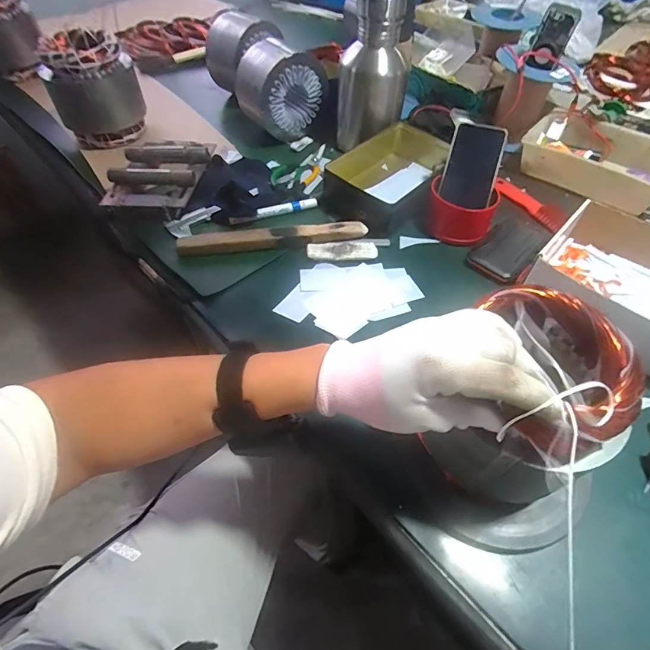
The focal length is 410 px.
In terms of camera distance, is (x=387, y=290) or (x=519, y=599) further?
(x=387, y=290)

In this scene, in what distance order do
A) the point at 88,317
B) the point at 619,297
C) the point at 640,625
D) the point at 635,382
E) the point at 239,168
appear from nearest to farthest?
the point at 635,382 → the point at 640,625 → the point at 619,297 → the point at 239,168 → the point at 88,317

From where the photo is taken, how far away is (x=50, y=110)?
925 mm

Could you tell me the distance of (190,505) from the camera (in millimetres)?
539

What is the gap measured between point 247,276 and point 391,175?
343mm

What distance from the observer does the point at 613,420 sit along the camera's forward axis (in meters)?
0.281

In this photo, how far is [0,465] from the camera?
0.268 meters

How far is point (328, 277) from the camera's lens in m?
0.591

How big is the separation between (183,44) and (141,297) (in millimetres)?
1039

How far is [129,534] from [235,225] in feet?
1.460

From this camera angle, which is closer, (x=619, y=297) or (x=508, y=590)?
(x=508, y=590)

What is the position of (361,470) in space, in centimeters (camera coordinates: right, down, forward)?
(3.6, 14.2, 41.0)

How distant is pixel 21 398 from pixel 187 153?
0.520 metres

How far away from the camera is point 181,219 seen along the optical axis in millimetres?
646

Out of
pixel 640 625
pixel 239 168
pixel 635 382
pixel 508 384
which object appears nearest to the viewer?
pixel 508 384

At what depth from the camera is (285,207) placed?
2.187 feet

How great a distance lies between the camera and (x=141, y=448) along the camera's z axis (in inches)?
12.90

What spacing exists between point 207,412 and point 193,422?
1.4 cm

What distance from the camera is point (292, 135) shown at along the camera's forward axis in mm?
815

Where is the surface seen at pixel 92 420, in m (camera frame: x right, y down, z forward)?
(-0.172, 0.070, 0.308)

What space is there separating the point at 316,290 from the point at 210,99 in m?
0.662

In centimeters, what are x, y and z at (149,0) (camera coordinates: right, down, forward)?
(-50.4, -93.2, 115.0)

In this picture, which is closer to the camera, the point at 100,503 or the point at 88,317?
the point at 100,503
